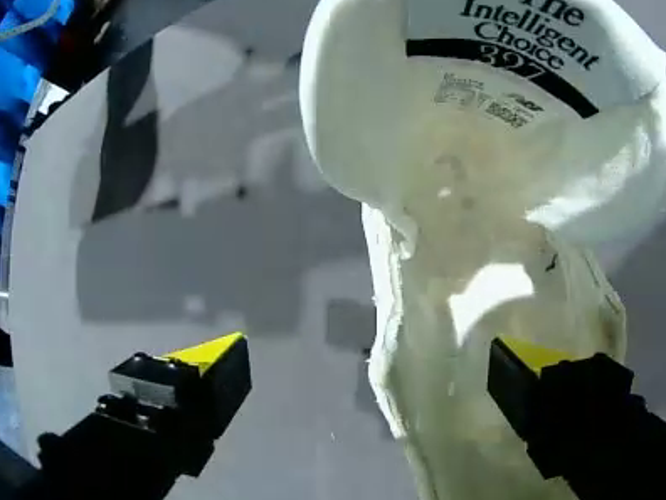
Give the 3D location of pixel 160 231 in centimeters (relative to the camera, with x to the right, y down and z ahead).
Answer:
(-15.3, -1.3, 28.9)

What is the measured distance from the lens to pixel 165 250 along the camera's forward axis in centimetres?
28.3

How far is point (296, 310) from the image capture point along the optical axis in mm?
227

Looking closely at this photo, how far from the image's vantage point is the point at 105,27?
2.209 meters

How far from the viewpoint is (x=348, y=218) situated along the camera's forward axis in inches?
8.64

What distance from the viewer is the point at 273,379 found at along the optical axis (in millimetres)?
229

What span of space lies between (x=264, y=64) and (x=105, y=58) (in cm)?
277.9

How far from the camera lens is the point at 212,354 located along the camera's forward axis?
9.9 cm

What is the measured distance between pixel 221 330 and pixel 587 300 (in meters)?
0.233

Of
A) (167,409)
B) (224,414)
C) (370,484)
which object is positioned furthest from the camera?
(370,484)

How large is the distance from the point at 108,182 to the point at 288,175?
247 millimetres

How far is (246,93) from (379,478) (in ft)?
0.989

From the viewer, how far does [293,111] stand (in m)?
0.247

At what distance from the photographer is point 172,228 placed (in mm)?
283

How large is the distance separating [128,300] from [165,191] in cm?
11.1

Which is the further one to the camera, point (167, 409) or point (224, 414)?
point (224, 414)

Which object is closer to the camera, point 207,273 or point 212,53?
point 207,273

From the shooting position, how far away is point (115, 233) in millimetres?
321

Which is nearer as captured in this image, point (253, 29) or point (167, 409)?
point (167, 409)

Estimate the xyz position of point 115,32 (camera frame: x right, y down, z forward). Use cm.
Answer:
(-184.6, -163.9, 207.6)

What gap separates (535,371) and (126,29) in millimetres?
3017

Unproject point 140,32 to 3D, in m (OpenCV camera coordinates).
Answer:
(-1.405, -1.422, 1.866)

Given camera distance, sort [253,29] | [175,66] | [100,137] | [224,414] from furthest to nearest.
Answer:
[100,137] → [175,66] → [253,29] → [224,414]
